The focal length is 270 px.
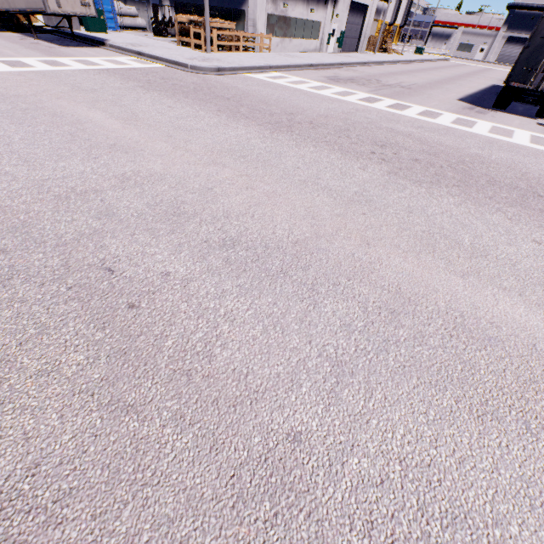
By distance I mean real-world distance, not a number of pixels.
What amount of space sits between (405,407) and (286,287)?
1.69 metres

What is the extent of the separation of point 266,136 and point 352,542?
7.98m

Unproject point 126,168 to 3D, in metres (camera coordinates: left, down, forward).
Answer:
(2.81, -1.99, 5.23)

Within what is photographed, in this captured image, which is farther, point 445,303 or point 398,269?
point 398,269

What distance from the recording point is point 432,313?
326 cm

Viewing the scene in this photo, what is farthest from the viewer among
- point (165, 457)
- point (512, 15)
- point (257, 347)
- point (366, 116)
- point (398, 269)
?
point (512, 15)

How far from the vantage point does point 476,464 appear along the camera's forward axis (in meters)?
2.13

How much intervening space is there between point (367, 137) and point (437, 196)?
3.78m

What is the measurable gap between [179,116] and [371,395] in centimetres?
876

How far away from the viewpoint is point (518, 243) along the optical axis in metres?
4.64

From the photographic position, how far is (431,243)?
14.4ft

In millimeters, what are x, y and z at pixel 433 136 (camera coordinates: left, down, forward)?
(-5496, -4626, 9281)

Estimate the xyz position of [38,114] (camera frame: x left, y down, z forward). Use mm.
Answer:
(5988, -4046, 6980)

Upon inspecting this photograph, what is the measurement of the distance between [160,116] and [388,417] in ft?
29.5

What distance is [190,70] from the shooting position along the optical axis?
13805mm

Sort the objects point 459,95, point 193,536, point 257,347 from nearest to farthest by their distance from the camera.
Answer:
point 193,536 < point 257,347 < point 459,95

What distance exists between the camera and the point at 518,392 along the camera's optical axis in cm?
262

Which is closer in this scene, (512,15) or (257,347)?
(257,347)

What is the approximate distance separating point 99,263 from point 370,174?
5650 mm

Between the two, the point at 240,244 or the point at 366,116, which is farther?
the point at 366,116

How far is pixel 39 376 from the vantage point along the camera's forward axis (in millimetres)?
2281

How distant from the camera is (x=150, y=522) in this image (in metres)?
1.71

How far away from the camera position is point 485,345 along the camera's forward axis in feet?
9.80
